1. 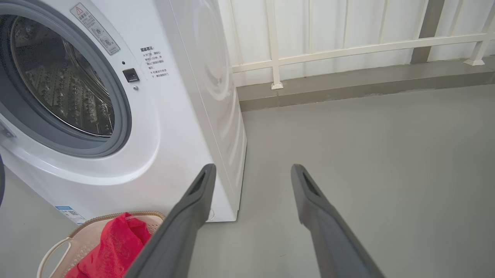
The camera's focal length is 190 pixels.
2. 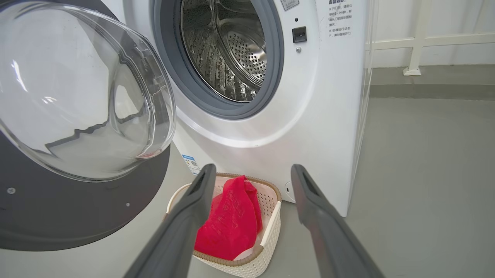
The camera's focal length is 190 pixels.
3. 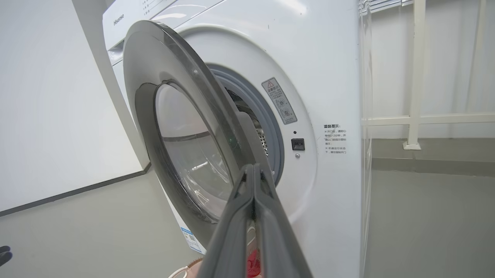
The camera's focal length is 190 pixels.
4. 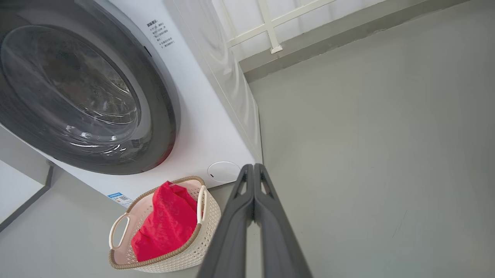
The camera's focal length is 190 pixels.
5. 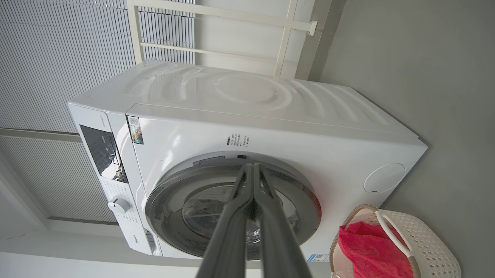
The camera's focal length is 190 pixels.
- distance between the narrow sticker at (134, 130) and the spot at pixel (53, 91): 51 inches
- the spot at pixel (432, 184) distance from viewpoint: 17 inches
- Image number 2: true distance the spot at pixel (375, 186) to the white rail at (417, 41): 30 inches
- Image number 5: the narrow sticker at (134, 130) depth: 16 inches
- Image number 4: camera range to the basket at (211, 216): 19 inches
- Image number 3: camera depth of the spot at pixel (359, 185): 11 inches
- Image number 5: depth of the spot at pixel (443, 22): 17 inches
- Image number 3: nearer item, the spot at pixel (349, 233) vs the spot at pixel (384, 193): The spot at pixel (349, 233)
